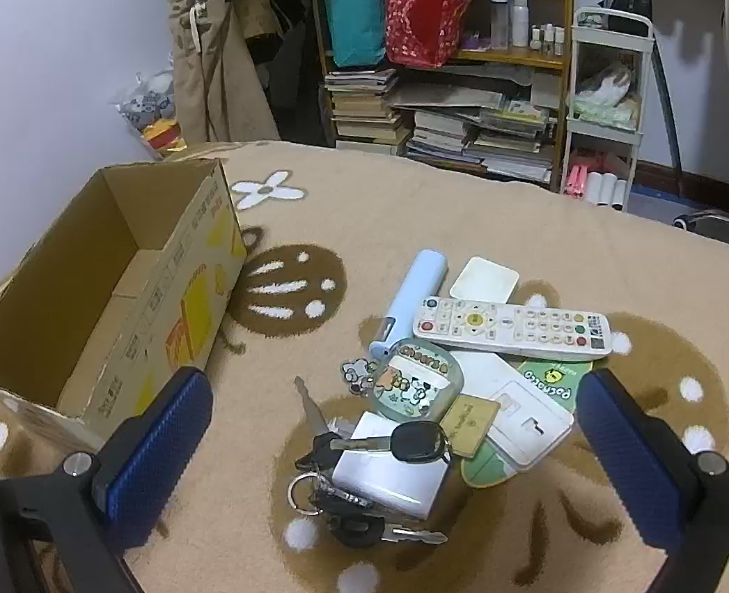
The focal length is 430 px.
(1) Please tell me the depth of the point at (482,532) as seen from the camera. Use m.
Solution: 0.222
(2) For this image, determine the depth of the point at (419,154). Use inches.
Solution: 46.0
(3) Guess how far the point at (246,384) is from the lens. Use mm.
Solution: 314
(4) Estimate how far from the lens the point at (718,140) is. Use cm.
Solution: 89.2
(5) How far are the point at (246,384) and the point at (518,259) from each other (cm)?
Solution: 25.7
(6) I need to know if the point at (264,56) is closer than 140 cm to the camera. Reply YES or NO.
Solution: YES
